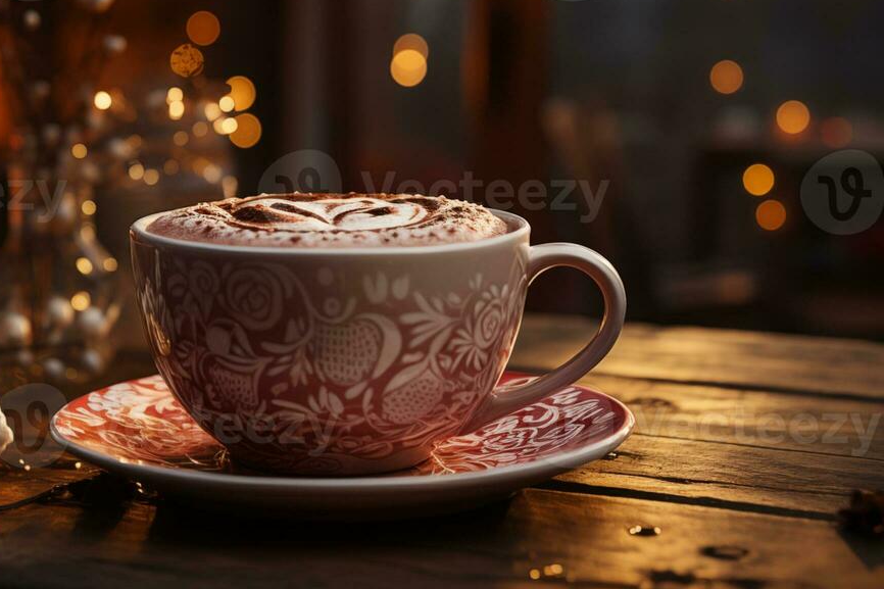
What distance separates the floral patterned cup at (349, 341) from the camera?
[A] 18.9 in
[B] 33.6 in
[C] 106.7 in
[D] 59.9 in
A
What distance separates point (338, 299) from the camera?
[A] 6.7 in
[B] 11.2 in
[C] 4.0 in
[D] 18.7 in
D
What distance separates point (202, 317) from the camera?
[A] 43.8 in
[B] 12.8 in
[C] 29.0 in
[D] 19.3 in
D
